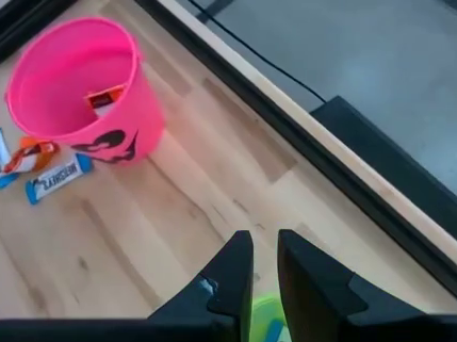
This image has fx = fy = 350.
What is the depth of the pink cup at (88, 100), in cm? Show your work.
Actual span: about 13.9 cm
Endpoints: (72, 147), (115, 24)
Apparent span = sqrt((115 - 72)^2 + (147 - 24)^2) = 130 px
Depth = focal length * actual span / apparent span = 350 * 13.9 / 130 = 37.4 cm
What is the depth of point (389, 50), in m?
1.352
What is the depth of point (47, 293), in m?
0.407
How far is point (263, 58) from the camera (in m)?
1.448
